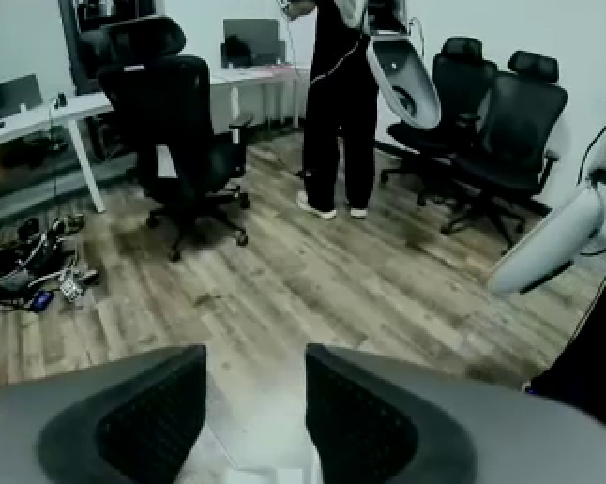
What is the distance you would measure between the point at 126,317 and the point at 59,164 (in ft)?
7.875

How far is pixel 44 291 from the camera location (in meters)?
1.125

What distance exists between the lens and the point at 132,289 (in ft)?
4.137

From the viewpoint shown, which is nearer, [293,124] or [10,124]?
[10,124]

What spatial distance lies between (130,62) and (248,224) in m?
1.134

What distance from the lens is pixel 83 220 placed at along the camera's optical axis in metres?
1.625

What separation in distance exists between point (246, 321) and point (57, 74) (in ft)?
8.077

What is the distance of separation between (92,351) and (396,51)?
1905 mm

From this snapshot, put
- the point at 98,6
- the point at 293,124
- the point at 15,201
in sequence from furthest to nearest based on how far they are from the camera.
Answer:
the point at 293,124, the point at 15,201, the point at 98,6

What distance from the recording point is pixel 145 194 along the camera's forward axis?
1939mm

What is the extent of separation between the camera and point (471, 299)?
1.392m

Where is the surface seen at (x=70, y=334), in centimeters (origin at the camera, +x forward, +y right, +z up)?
(101.2, -102.9, -45.7)

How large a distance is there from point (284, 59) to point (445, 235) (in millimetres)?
2393

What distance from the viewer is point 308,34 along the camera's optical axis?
8.472ft

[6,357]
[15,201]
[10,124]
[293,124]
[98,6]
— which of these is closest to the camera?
[6,357]

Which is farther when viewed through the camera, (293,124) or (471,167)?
(293,124)

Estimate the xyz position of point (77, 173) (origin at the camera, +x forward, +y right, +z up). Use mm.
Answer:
(2157, -2154, 630)

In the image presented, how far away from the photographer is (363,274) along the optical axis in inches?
58.18

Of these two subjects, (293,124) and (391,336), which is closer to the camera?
(391,336)

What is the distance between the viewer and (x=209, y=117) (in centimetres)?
104.4

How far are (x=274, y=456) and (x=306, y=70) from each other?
274.6cm

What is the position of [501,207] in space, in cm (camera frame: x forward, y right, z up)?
(186.6, 141.9, 21.4)

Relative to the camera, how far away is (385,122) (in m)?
2.638
